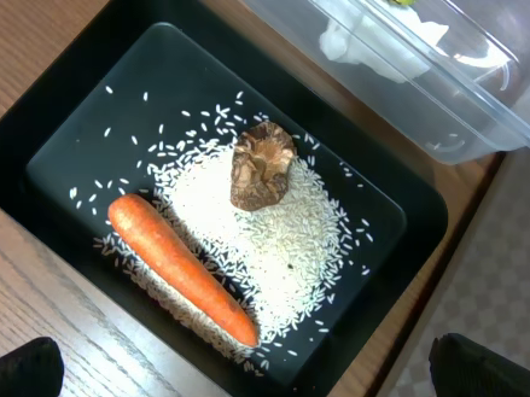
> In which lateral direction, left or right, does the black tray seen at (x=45, y=152) sit relative to the gripper? Answer in a sentence.
With respect to the fingers, the black tray seen at (x=45, y=152) is located on the left.
> Tell me which way, left or right, the TCP should go for the orange carrot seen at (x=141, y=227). Answer in a sentence.
Relative to my fingers, the orange carrot is on my left.
> Estimate the camera's range to the orange carrot. Answer in a sentence.
The range from the camera to the orange carrot is 25.5 centimetres.
